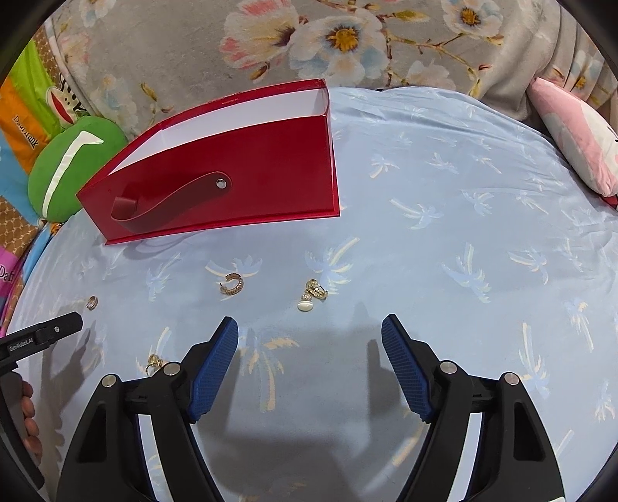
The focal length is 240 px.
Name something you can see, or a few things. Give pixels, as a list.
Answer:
- floral blanket [270, 43]
- ribbed hoop earring [233, 285]

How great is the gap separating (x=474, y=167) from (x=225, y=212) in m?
0.315

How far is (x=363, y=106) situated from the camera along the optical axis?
1.205ft

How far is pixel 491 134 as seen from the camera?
1.022ft

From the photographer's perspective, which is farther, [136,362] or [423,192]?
[423,192]

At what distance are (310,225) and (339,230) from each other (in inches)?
1.05

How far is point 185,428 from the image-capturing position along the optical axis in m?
0.047

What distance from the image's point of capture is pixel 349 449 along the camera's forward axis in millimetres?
94

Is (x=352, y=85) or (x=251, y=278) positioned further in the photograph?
(x=352, y=85)

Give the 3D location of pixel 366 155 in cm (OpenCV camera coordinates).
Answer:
(7.3, -13.5, 28.5)

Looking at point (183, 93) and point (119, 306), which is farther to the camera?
point (183, 93)

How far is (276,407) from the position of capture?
11.5 cm

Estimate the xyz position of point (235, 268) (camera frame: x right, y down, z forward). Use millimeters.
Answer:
(-60, 8, 187)

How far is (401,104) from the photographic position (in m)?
0.356

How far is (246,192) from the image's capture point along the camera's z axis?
0.200 meters

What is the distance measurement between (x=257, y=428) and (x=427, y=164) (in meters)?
0.317

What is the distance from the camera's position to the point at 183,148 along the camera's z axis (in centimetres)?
16.2

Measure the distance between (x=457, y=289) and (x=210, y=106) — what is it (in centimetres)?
44.4
